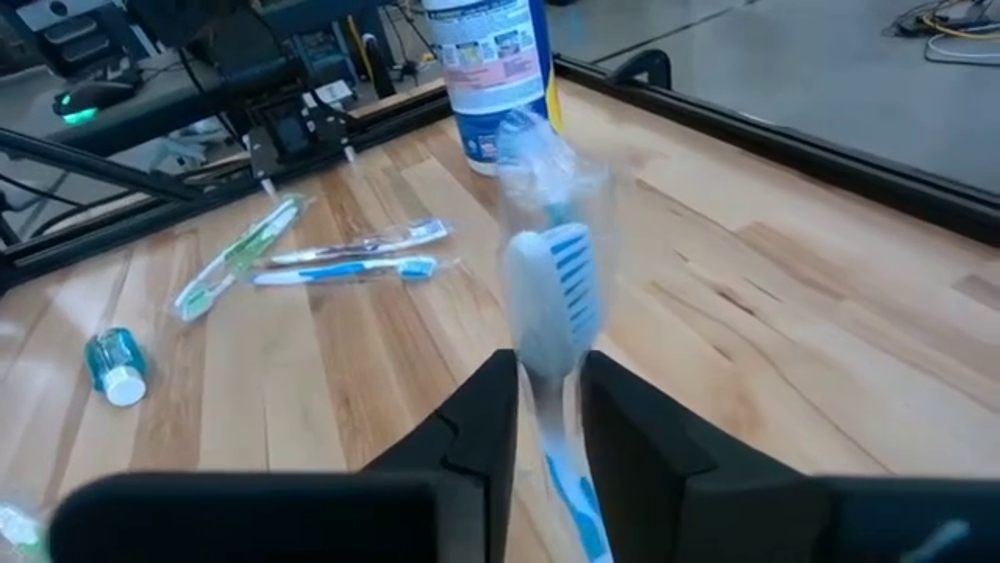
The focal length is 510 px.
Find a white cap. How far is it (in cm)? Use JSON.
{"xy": [122, 380], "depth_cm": 36.9}
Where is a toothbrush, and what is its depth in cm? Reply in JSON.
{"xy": [414, 268], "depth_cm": 42.4}
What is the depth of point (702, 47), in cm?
313.5
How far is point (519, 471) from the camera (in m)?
0.266
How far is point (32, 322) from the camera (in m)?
0.502
